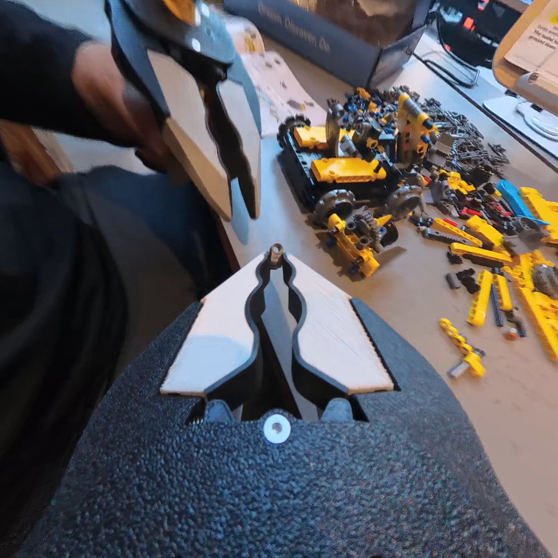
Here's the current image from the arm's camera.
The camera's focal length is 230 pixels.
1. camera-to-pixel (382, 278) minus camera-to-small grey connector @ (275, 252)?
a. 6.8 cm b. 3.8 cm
a. 6.8 cm
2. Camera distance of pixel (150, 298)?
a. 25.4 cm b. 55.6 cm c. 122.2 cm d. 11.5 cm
a. 25.4 cm
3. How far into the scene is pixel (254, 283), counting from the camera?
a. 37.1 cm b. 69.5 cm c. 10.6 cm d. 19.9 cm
c. 10.6 cm
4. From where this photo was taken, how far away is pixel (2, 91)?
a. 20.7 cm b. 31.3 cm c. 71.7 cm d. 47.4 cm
a. 20.7 cm
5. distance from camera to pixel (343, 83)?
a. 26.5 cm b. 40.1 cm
b. 40.1 cm
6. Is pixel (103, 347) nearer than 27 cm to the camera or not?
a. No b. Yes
b. Yes
